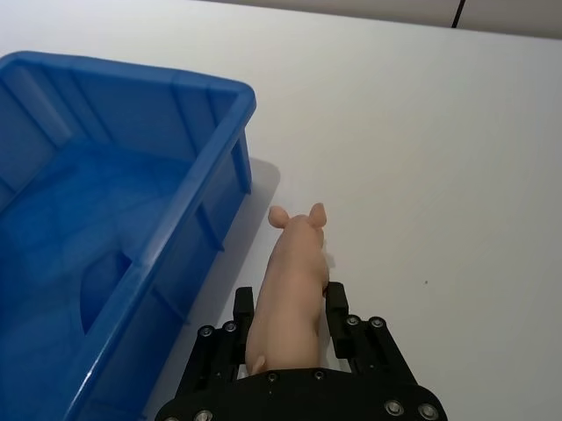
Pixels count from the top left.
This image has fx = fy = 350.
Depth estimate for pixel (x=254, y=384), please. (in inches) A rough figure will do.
4 in.
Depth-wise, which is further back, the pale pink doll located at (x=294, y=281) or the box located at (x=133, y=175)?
It would be the box.
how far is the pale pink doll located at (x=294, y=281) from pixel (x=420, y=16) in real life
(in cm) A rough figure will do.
roughly 35 cm
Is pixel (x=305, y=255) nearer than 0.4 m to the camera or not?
Yes.
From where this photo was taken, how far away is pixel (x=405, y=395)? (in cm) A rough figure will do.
Close to 11 cm.
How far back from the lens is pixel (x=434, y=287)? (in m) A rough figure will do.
Estimated at 0.20 m.
